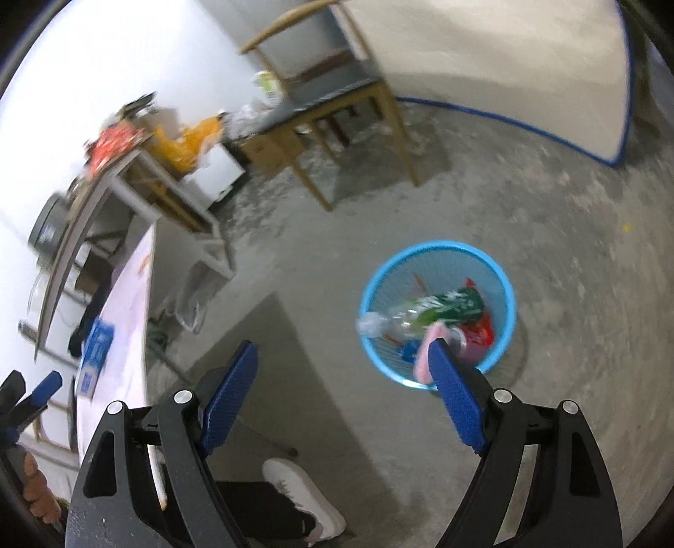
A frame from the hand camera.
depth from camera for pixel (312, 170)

I'd say 116.3 centimeters.

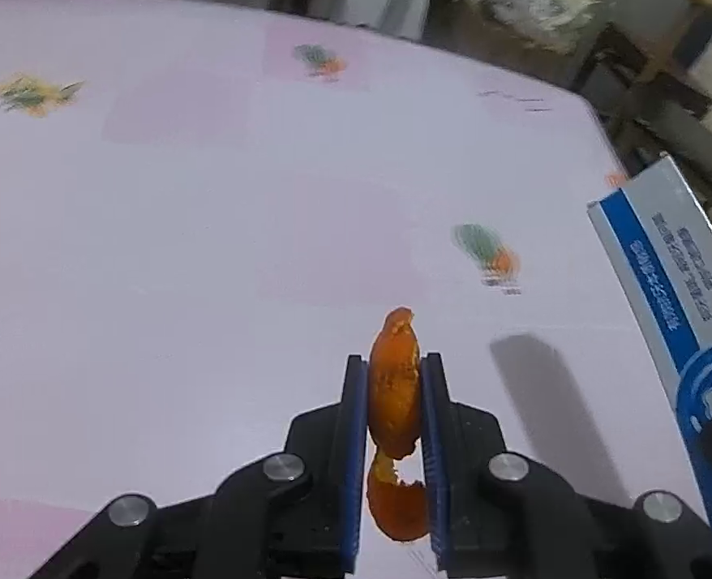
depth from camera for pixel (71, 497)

I'd say 15.0 centimeters.

